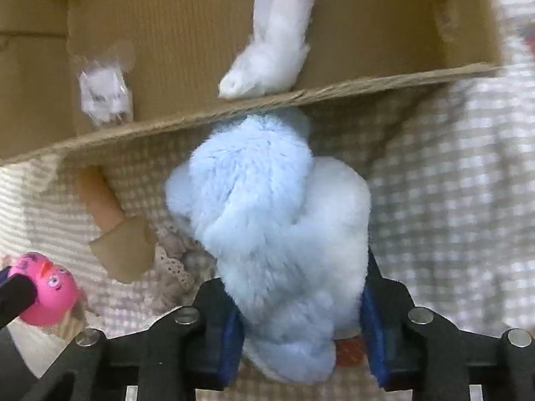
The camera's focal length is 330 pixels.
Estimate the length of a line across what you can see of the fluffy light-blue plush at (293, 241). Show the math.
Real size ≈ 4.9 cm
Edge pixels: (221, 279), (370, 202)
Size in the image = √((370 - 221)² + (279 - 202)²) = 168 px
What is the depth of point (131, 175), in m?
0.171
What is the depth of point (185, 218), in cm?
9.4
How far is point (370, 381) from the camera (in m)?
0.119
